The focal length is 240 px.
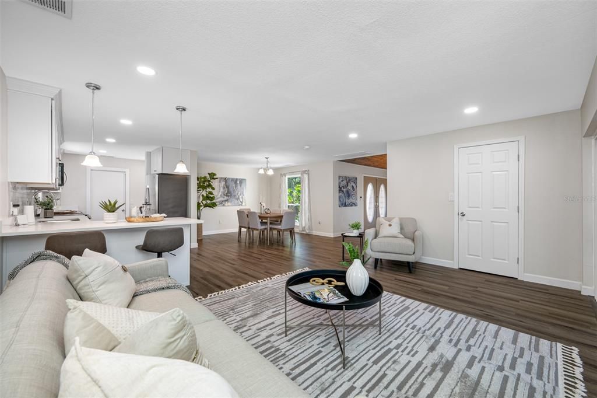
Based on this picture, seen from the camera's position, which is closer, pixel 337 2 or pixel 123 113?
pixel 337 2

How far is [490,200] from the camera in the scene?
3895 millimetres

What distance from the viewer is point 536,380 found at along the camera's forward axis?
5.41 feet

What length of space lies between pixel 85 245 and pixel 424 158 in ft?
16.6

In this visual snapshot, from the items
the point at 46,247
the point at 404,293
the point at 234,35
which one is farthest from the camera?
the point at 404,293

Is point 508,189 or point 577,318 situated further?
point 508,189

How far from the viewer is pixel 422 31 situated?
1727 mm

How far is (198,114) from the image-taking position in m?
3.43

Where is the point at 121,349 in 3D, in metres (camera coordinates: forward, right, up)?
(0.79, -0.57, -0.48)

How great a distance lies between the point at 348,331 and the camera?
2234 mm

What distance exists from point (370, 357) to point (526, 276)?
3.24 meters

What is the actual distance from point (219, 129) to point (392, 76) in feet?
9.40

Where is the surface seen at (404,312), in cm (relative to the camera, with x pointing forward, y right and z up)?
(258, 112, -120)

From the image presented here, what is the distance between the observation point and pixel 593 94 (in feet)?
7.50

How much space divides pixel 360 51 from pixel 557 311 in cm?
336

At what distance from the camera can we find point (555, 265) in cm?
335

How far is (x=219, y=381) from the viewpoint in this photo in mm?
606

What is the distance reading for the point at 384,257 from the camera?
4.14 meters

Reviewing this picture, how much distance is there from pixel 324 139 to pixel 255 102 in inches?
85.9

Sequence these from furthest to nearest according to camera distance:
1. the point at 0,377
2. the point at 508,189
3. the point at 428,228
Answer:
the point at 428,228 → the point at 508,189 → the point at 0,377

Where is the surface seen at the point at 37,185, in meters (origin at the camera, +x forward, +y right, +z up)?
(2.89, -3.09, 0.15)

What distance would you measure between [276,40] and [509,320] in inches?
132

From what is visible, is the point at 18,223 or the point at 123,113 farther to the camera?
the point at 123,113
